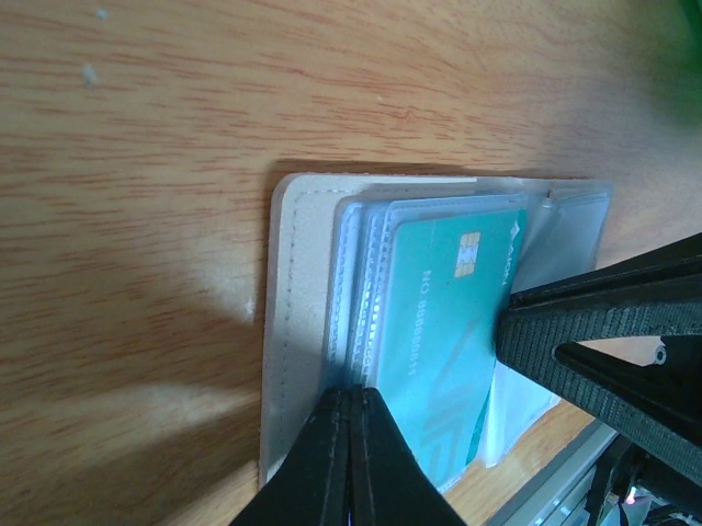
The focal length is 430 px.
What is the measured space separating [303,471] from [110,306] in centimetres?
3.7

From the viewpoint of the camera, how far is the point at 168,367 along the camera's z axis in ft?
0.237

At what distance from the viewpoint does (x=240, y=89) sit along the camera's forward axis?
6.7 centimetres

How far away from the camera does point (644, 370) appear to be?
137 millimetres

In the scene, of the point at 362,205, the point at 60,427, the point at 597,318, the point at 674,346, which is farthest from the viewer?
the point at 674,346

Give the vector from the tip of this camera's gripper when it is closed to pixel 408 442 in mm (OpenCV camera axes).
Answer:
(15, 14, 16)

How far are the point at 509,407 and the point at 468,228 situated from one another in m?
0.079

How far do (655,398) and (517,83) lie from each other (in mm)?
99

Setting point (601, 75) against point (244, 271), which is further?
point (601, 75)

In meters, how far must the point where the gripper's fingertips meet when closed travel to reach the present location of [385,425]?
0.022

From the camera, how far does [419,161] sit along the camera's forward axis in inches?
3.93

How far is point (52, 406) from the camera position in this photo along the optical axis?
6.2 cm

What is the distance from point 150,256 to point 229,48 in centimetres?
3.4

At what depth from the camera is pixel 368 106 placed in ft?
0.280

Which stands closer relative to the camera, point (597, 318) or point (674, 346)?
point (597, 318)

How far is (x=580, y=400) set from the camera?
11.7 centimetres

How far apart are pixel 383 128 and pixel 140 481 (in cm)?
8.1

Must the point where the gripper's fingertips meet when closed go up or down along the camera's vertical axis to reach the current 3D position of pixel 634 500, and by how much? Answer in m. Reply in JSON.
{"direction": "down", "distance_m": 0.186}

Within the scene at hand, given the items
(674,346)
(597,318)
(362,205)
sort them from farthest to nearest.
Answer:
(674,346)
(597,318)
(362,205)

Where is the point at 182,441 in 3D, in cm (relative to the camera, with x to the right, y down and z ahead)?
(-3.0, 3.3, 7.8)

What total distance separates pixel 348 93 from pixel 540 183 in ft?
0.252

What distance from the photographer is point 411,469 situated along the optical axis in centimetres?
6.1

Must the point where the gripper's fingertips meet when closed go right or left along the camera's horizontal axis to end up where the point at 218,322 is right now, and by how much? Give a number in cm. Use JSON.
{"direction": "left", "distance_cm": 2.4}

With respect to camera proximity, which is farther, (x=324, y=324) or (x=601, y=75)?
(x=601, y=75)

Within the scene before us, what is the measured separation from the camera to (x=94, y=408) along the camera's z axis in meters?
0.066

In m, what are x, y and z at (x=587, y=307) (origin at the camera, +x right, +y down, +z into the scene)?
(0.063, 0.012, 0.111)

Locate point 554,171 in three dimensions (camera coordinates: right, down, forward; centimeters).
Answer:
(7.1, -3.0, 14.7)
